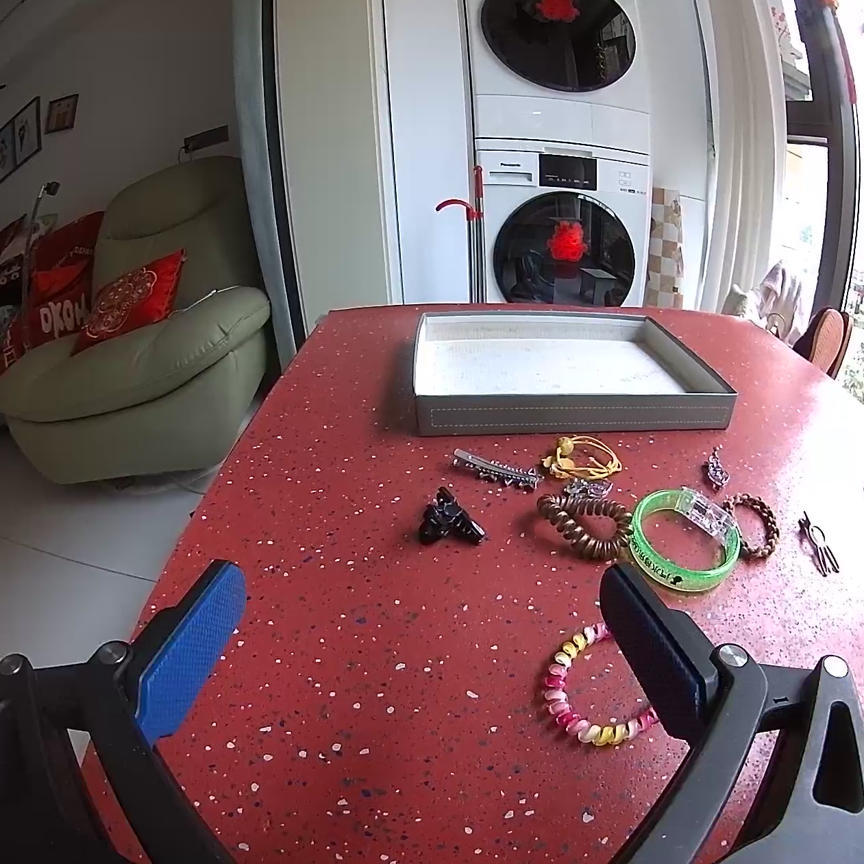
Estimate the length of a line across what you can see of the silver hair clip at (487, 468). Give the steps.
True size ≈ 6.1 cm
Opposite edges: (453, 459), (537, 482)
Size in the image = √((537 − 453)² + (482 − 459)²) = 87 px
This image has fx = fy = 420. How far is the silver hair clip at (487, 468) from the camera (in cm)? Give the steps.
Distance from the camera = focal length × true size ÷ size in the image = 420 × 6.1 ÷ 87 = 29.4 cm
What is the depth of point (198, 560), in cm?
24.0
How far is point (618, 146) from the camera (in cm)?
101.4
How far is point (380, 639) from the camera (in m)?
0.194
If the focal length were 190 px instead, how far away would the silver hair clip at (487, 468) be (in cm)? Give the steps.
Distance from the camera = focal length × true size ÷ size in the image = 190 × 6.1 ÷ 87 = 13.3 cm
